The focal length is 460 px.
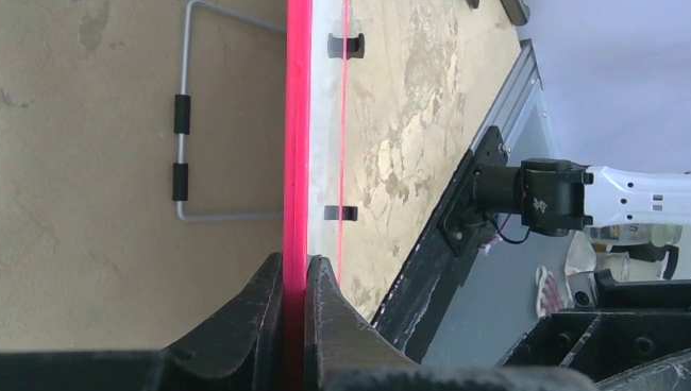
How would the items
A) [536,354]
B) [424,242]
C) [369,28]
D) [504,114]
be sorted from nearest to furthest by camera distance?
[536,354], [369,28], [424,242], [504,114]

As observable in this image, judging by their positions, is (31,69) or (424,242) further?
(424,242)

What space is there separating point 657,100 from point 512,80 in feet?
0.75

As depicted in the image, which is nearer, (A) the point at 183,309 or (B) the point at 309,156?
(B) the point at 309,156

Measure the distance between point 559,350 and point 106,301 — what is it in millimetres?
252

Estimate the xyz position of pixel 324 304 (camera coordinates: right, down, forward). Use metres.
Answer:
(-0.005, 0.024, 0.100)

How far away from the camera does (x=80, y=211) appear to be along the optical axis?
0.26 meters

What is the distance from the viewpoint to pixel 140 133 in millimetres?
288

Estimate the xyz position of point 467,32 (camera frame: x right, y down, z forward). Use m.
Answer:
(0.161, -0.217, 0.611)

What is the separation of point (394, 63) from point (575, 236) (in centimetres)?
69.8

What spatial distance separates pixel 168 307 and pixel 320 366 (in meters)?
0.28

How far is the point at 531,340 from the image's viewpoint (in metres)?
0.18

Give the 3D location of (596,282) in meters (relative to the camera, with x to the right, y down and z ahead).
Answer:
(0.102, 0.035, 0.190)

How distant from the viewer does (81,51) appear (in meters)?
0.26

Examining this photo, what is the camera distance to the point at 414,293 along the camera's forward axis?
0.55 m

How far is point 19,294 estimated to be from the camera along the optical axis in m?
0.24

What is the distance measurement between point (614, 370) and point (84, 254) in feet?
0.90

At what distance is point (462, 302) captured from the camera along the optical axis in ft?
2.08

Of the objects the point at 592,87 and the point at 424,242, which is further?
the point at 592,87

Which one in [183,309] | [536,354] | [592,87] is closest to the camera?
[536,354]

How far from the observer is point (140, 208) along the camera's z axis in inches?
11.47

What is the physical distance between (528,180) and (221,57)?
1.280 ft

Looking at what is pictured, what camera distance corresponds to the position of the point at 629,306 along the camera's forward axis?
18.5cm
